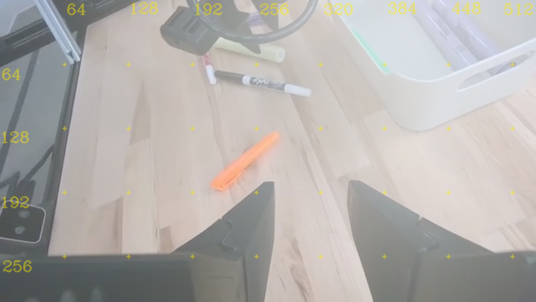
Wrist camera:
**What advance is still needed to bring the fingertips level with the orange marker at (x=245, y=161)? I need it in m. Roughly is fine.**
Roughly 0.17 m.

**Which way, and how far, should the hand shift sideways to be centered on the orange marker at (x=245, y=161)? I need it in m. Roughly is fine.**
0.05 m left.

